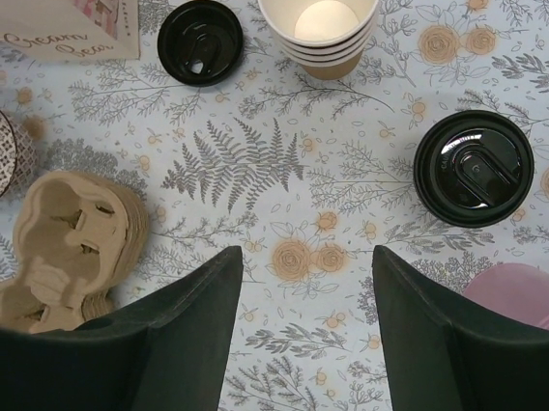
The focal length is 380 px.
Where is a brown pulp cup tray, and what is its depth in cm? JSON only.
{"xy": [80, 232], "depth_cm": 38.9}
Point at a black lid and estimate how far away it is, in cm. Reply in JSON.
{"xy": [474, 158], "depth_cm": 27.8}
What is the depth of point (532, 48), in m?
0.367
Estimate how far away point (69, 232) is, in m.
0.389
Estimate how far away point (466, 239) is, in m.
0.380
